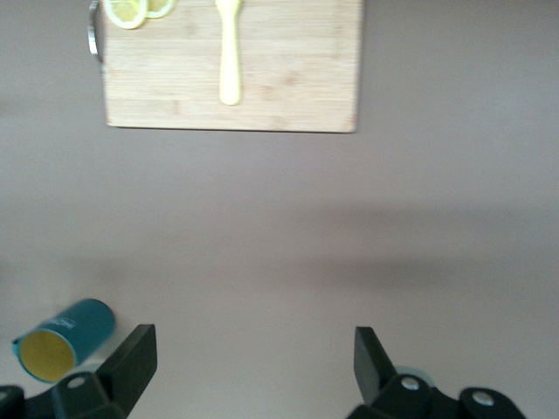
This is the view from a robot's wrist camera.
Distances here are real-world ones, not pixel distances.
the spot at pixel x=271, y=27 / the spot at pixel x=480, y=382 distance - 57.6 cm.
cup position in the image - x=65, y=340
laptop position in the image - Not in this picture.
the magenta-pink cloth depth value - No magenta-pink cloth in this image.
